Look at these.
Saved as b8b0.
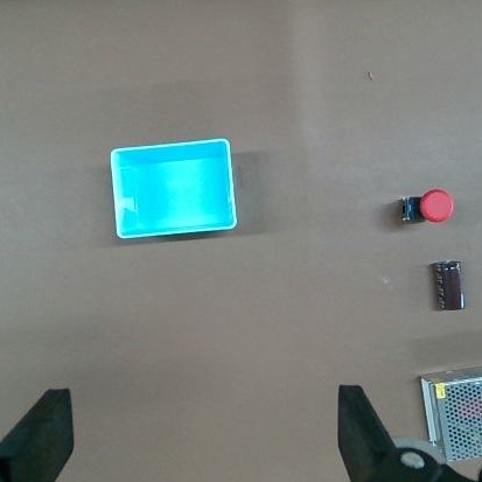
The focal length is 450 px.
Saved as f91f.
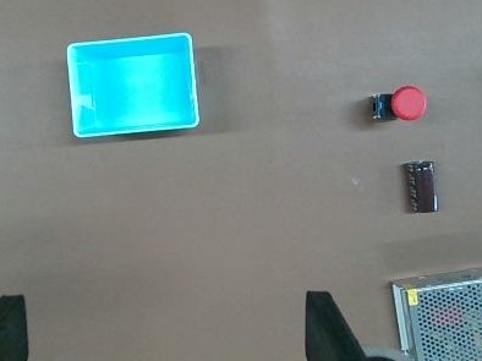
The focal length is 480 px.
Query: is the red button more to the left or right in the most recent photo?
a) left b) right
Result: b)
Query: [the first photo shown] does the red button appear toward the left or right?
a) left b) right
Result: b)
